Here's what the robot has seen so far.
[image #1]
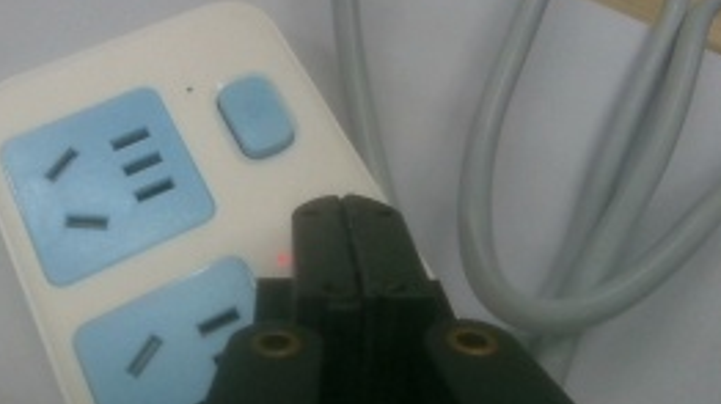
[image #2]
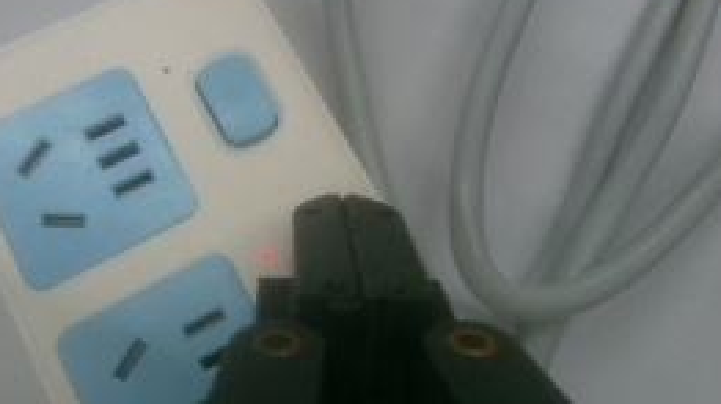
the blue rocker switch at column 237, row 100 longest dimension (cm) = 2
